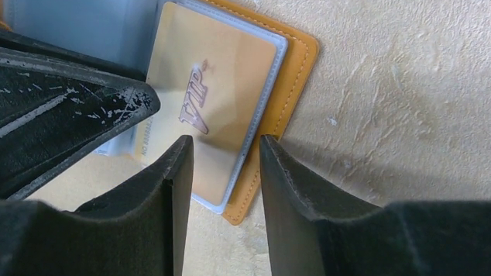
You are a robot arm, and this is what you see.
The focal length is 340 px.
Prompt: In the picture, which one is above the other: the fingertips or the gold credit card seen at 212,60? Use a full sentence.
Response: The gold credit card seen at 212,60 appears above the fingertips in the picture.

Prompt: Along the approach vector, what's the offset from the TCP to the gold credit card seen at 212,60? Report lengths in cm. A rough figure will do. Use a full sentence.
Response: For the fingertips to be even with the gold credit card seen at 212,60, the arm must advance 2 cm.

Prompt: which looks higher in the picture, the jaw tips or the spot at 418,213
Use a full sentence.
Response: In the picture, the jaw tips appear higher than the spot at 418,213.

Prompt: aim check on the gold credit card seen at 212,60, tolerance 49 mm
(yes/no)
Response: Yes.

